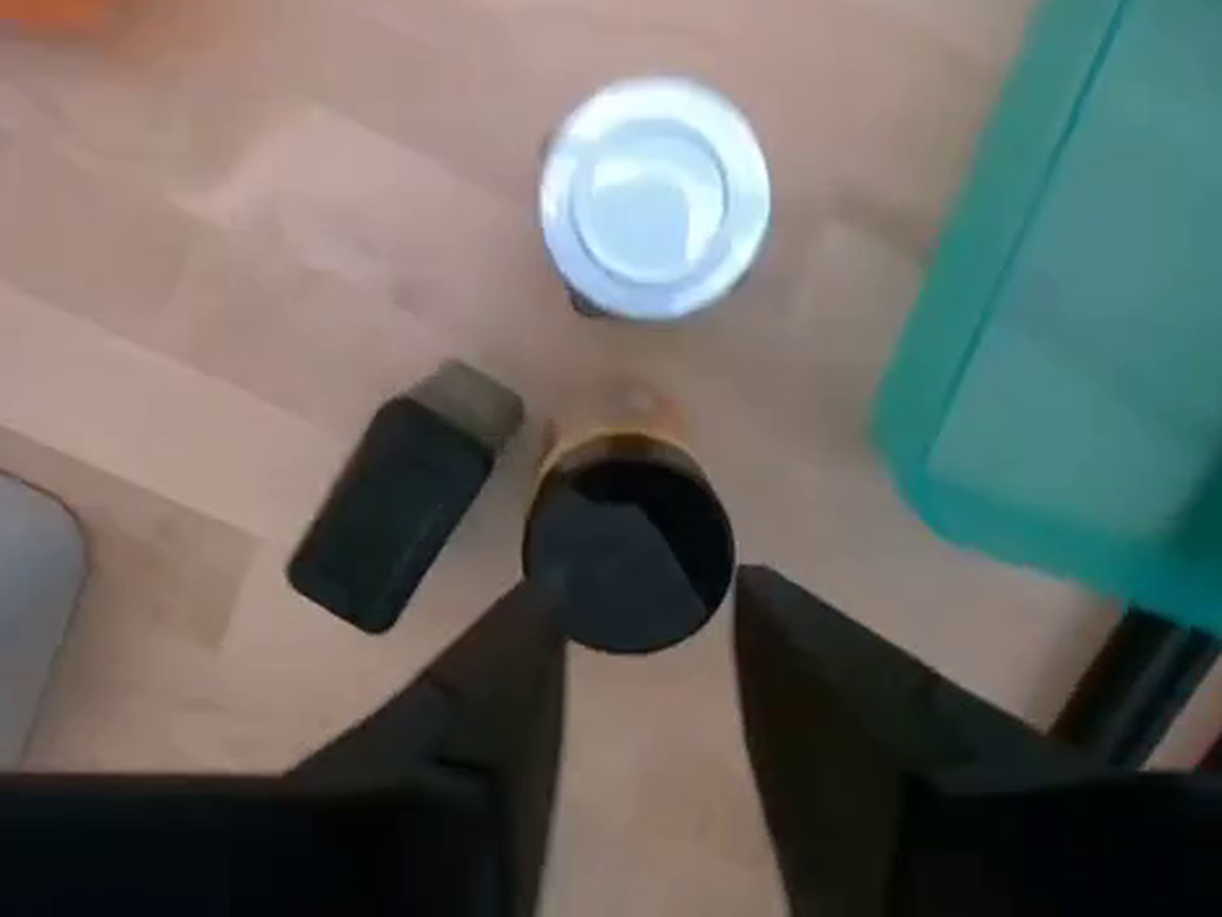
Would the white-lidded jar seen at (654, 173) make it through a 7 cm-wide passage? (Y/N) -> Y
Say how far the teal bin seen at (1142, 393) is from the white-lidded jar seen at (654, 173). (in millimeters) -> around 205 mm
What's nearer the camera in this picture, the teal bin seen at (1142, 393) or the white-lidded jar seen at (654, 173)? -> the white-lidded jar
